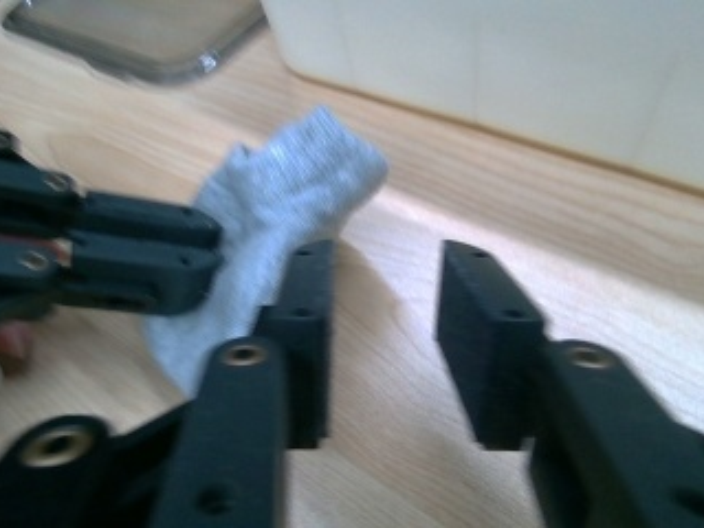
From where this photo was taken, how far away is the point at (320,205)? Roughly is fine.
The camera is 0.11m from the point at (320,205).

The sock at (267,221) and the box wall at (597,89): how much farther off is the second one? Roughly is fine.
Depth difference is 0.03m.

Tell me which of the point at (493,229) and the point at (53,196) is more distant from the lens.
That's the point at (493,229).

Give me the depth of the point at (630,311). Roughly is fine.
Approximately 0.14m.

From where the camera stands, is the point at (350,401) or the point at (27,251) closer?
It's the point at (27,251).

